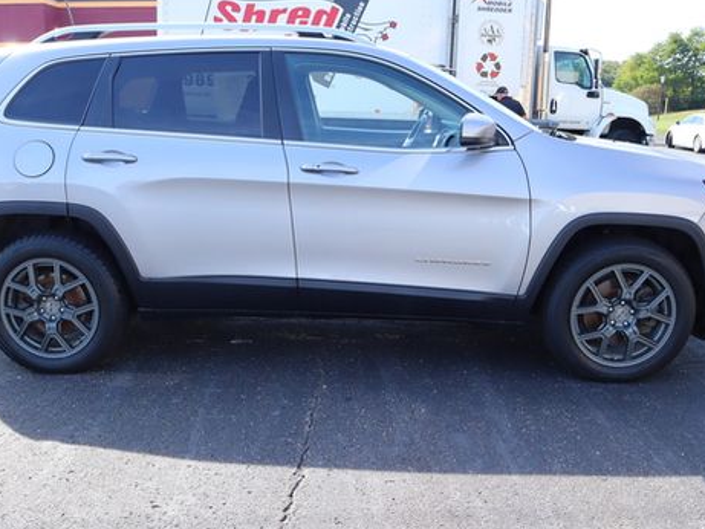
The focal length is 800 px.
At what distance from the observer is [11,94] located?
443 centimetres

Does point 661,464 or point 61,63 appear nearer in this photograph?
point 661,464

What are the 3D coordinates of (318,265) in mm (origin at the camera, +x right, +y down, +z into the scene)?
(-186, 5, 4383)

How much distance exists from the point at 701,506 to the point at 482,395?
4.39ft

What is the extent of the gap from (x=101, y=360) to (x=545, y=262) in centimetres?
257

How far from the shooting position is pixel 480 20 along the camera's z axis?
530 inches

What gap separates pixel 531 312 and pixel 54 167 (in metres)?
2.75

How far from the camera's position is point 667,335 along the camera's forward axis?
14.7 feet

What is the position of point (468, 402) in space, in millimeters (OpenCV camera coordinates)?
(614, 734, 4248)

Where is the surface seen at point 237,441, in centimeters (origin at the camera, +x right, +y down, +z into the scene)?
(-54, 84, 373)

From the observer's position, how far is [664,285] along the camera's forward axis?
14.7 ft

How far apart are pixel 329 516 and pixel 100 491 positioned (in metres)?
0.96

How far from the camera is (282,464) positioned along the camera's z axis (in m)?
3.50

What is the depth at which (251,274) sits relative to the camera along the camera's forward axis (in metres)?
4.39

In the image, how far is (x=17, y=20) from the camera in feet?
71.2

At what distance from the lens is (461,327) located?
18.3 ft

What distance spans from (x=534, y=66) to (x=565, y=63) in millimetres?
3980

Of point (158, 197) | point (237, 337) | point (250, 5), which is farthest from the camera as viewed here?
point (250, 5)

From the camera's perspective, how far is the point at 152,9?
21734mm

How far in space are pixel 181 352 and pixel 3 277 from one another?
3.79 ft

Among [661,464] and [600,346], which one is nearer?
[661,464]

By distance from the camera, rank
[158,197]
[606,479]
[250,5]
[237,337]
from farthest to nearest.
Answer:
1. [250,5]
2. [237,337]
3. [158,197]
4. [606,479]
